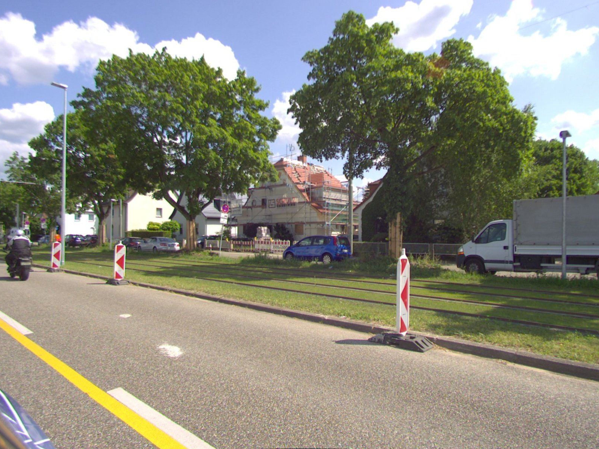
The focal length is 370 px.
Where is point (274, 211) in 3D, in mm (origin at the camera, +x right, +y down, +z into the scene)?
(-2603, -1291, 39983)

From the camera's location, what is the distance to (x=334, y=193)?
39.7 metres

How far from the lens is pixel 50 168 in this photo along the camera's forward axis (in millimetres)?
34999

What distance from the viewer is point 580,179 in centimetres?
3756

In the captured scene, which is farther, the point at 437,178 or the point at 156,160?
the point at 156,160

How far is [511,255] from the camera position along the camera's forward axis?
519 inches

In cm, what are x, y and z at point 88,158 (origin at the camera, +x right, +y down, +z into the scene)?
(-2064, -625, 3701)

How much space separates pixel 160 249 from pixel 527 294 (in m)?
26.9

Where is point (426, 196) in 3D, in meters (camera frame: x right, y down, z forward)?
(7.98, -1.67, 23.22)

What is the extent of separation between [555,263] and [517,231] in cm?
153

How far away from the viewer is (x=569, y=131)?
445 inches

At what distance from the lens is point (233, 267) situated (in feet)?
61.4

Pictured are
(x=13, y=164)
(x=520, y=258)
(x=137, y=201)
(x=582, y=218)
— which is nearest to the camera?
(x=582, y=218)

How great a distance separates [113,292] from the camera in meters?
9.74

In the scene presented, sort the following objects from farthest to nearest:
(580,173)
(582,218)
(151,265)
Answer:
(580,173)
(151,265)
(582,218)

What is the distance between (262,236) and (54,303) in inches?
1128

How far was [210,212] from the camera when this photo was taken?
51617mm

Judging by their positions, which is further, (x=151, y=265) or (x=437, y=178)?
(x=437, y=178)

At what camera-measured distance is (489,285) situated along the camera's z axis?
1133 centimetres

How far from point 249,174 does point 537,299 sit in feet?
81.6

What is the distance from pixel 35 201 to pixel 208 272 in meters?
47.1

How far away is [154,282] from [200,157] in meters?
13.6

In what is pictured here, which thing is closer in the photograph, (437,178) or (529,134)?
(529,134)
